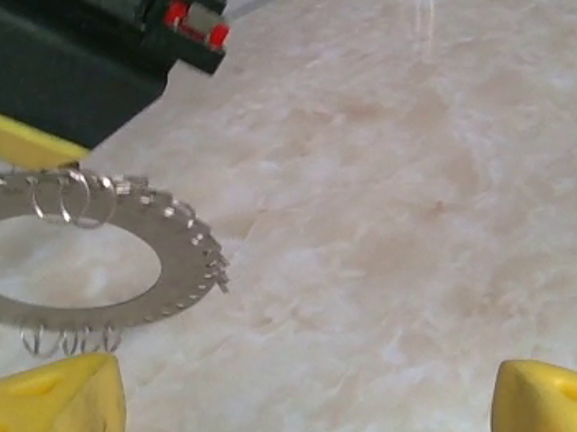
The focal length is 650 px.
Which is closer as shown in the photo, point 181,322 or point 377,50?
point 181,322

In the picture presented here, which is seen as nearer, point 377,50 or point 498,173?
point 498,173

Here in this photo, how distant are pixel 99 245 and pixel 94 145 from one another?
0.899 ft

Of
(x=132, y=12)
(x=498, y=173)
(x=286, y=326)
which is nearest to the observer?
(x=132, y=12)

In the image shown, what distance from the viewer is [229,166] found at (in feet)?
1.723

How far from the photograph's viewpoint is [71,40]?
19.4 cm

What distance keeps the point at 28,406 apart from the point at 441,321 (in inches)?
13.80

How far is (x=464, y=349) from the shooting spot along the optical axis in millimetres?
388

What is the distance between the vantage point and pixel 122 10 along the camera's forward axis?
172 millimetres

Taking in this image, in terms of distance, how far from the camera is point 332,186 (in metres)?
0.496

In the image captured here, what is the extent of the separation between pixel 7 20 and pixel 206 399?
25.8 cm

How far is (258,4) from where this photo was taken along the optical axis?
0.749 m

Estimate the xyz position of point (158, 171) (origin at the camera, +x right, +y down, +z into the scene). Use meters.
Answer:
(-0.106, -0.037, 0.529)

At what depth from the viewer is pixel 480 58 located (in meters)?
0.601

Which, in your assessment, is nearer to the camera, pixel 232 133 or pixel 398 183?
pixel 398 183

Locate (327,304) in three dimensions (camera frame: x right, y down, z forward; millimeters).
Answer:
(25, 56, 420)

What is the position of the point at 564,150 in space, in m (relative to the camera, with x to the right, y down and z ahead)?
(0.217, -0.052, 0.499)

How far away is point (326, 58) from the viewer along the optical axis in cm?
62.4

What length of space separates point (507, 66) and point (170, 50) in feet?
1.560

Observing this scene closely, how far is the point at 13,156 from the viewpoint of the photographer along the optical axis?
220 mm

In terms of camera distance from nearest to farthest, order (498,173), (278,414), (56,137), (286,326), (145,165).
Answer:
(56,137), (278,414), (286,326), (498,173), (145,165)

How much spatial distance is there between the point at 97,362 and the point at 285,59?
56.9 cm

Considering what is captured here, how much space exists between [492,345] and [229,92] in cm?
33.6
